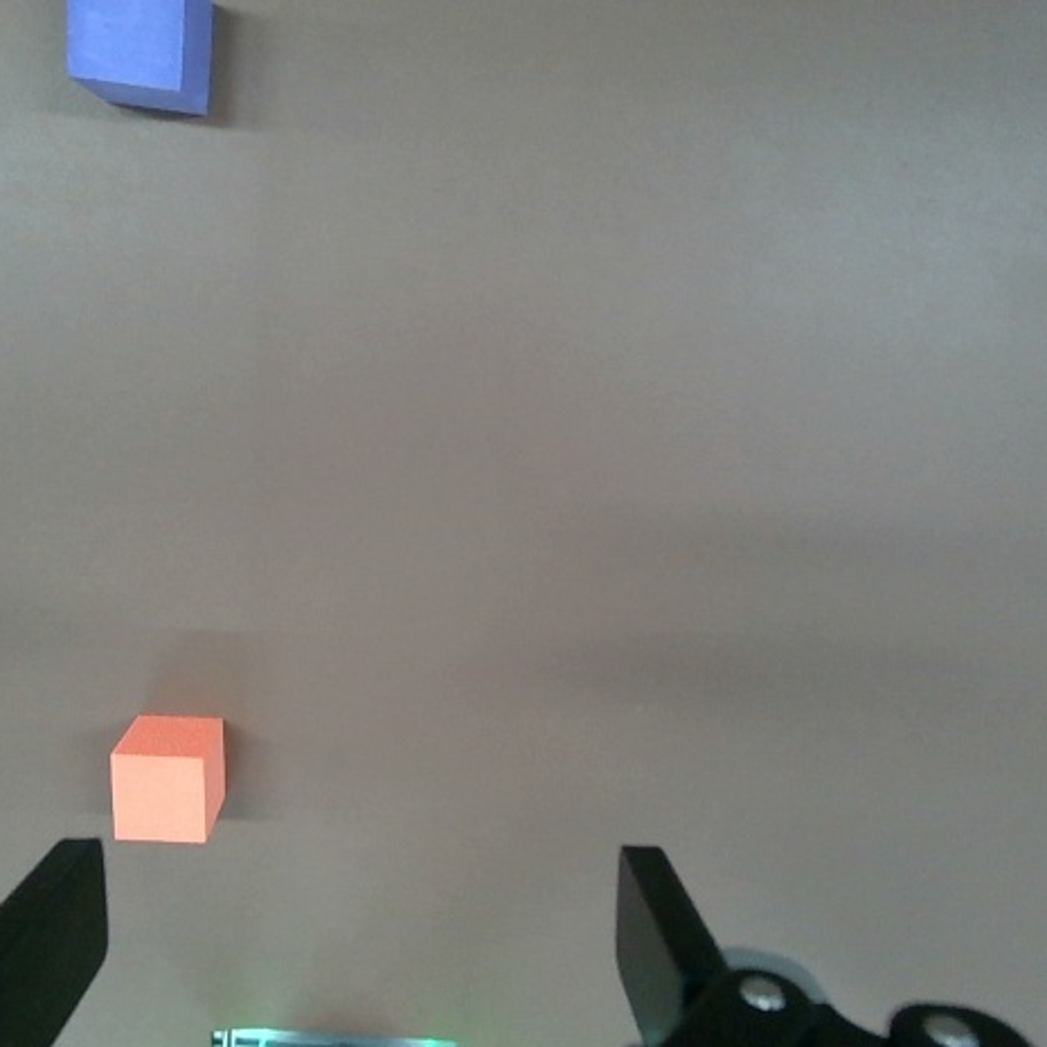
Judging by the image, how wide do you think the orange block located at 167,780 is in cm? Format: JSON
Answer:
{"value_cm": 7.5}
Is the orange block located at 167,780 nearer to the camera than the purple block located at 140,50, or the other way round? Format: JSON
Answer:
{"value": "purple block"}
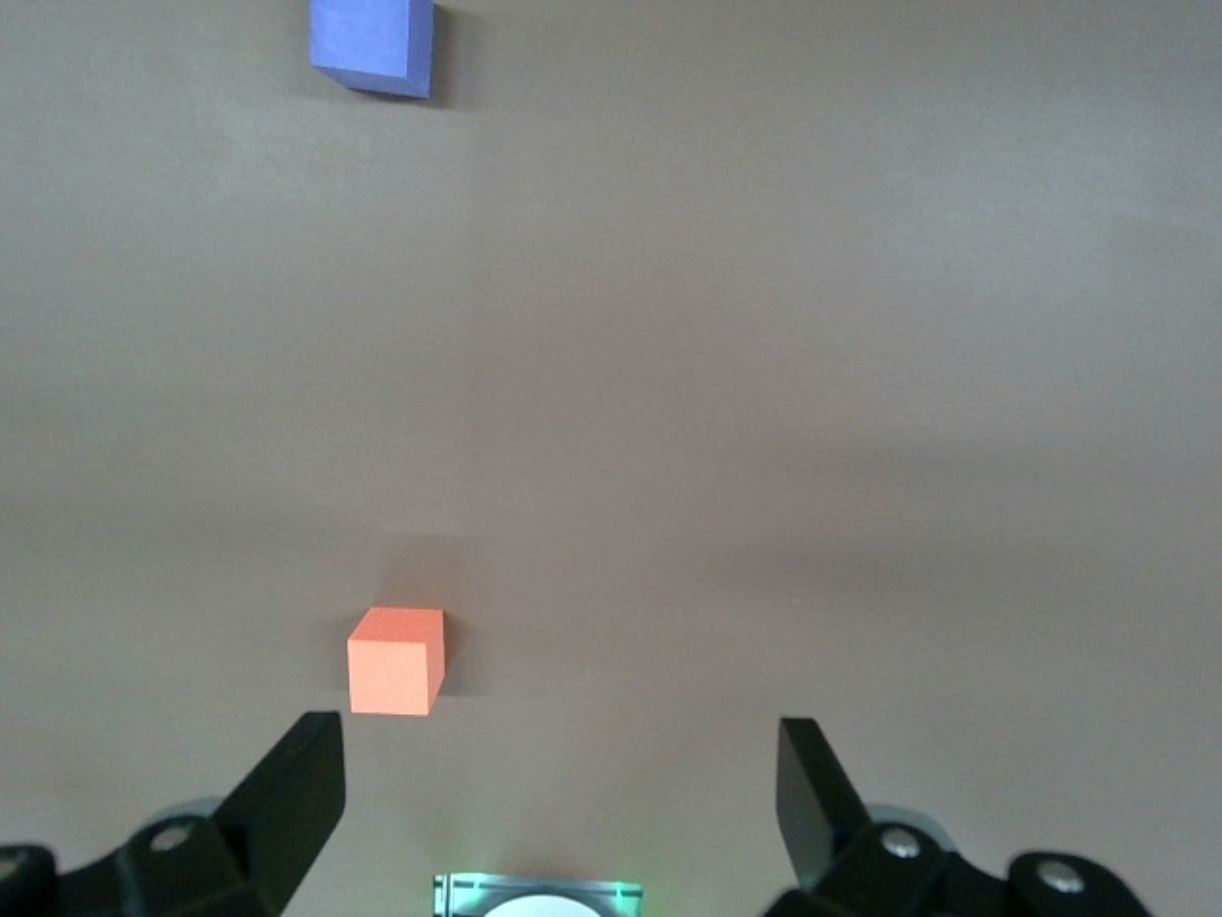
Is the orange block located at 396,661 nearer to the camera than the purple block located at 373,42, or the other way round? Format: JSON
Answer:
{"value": "purple block"}
